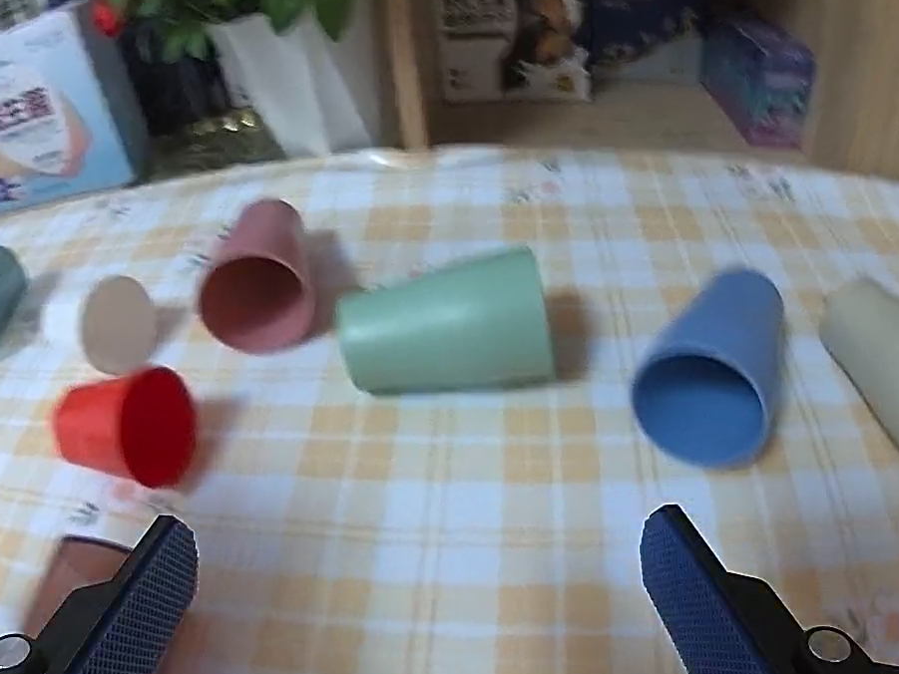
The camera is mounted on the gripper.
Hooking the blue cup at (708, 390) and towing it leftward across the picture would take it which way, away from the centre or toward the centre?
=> Toward the centre.
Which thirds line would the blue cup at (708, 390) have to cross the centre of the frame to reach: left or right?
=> Left.
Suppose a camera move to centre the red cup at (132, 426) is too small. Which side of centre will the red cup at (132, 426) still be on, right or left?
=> Left.
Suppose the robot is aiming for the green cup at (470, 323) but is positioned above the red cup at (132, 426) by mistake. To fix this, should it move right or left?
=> Right.
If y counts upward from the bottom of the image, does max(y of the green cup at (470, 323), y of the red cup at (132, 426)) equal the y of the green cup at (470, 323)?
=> Yes.
